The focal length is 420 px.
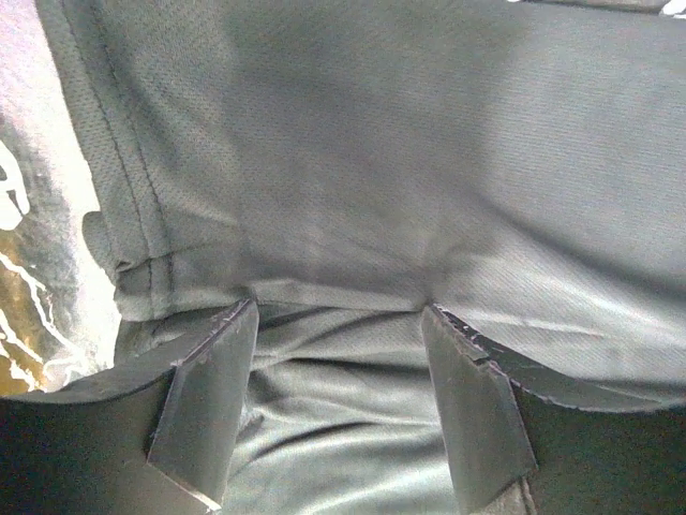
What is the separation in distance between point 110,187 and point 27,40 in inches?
1.71

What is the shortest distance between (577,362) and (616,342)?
17 mm

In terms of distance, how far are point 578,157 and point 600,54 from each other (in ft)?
0.098

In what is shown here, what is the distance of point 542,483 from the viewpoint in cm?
6.5

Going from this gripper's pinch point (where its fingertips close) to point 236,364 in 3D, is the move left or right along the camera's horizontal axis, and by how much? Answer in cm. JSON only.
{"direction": "left", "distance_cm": 3.1}

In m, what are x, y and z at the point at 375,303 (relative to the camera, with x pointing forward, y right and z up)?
(0.158, 0.012, -0.016)

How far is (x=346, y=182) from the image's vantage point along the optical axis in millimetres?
137

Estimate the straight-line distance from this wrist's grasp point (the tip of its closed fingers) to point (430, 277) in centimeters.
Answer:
3.7

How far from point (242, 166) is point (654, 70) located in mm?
124

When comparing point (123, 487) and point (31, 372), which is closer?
point (123, 487)

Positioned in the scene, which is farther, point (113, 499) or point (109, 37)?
point (109, 37)

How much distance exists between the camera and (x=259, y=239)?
0.478ft

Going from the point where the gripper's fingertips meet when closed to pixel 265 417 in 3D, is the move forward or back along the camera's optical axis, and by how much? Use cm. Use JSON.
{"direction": "forward", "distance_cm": 3.9}

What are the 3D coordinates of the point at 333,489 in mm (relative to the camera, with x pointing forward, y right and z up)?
(221, -6, -121)

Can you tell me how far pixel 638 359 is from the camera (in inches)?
6.83

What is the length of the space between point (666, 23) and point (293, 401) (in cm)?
18.1

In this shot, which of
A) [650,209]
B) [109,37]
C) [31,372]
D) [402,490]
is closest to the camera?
[109,37]

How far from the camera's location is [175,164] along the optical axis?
130 mm

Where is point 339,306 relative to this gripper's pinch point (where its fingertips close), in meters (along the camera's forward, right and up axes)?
(0.008, 0.000, 0.002)

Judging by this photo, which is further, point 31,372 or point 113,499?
point 31,372

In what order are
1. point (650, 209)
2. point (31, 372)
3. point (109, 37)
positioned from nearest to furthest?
1. point (109, 37)
2. point (650, 209)
3. point (31, 372)

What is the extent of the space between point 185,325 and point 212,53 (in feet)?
0.300

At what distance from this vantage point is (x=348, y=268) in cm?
15.0

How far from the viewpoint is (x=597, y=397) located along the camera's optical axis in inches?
2.81

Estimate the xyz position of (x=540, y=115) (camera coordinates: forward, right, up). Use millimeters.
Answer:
(125, 59, 44)

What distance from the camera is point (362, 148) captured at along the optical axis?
0.131 metres

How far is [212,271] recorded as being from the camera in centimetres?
14.7
